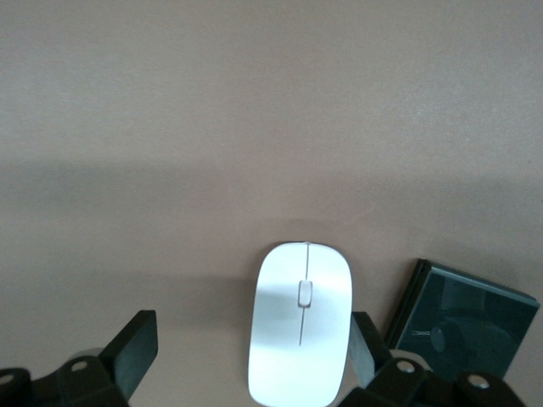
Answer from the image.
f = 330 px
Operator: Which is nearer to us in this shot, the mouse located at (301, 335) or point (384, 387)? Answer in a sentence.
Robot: Point (384, 387) is closer to the camera.
